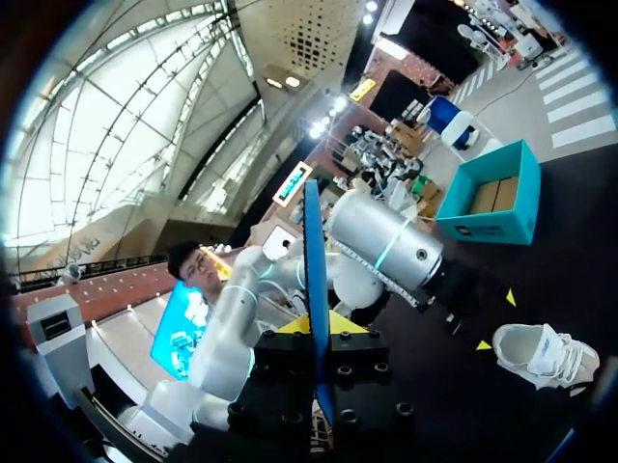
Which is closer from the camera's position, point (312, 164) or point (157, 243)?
point (157, 243)

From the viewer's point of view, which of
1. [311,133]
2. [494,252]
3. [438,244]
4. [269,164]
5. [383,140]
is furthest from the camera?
[269,164]

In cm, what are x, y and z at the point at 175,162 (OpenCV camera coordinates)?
(-368.4, -187.5, 385.3)

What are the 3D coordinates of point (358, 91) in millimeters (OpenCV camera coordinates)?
(1108, -4489, 4993)

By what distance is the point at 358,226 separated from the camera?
0.303 metres

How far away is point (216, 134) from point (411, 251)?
6042 millimetres

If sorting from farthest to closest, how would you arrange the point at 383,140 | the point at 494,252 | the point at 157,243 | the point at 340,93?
the point at 340,93 → the point at 157,243 → the point at 383,140 → the point at 494,252

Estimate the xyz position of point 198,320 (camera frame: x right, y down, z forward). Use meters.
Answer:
(-0.883, 0.594, 1.163)

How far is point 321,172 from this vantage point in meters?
6.555

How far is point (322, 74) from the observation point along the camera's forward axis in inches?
191.86

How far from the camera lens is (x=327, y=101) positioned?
5.476 meters

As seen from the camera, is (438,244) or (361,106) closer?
(438,244)

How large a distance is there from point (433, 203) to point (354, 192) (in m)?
2.752

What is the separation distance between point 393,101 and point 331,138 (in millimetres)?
2377

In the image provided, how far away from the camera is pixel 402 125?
172.23 inches

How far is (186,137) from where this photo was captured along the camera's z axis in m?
3.734

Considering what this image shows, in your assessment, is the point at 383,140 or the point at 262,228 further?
the point at 262,228

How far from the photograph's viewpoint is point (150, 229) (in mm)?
3803

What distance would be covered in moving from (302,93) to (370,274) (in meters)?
6.784

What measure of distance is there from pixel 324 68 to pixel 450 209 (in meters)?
6.493

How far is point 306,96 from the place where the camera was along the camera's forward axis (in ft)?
17.430

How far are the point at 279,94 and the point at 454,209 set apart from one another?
21.467 feet

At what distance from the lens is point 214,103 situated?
3773mm
